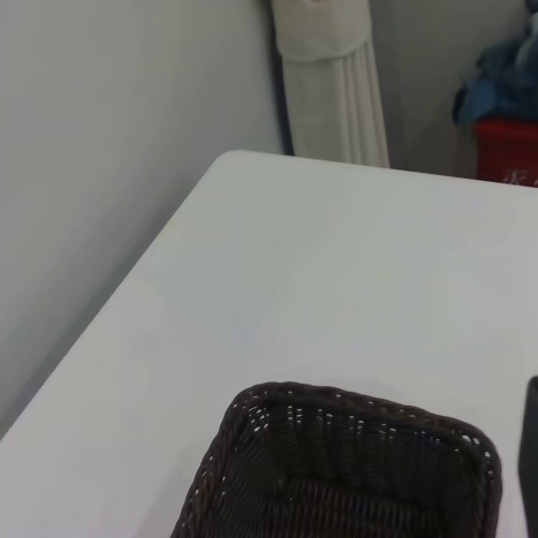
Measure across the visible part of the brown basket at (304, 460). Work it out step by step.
Physical span ~ 20.7 cm
Opposite edges: (203, 460), (498, 460)
Span in the image = 498 - 203 = 295 px
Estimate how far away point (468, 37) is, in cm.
107.0
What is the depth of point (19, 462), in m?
0.631
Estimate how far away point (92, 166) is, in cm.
77.2
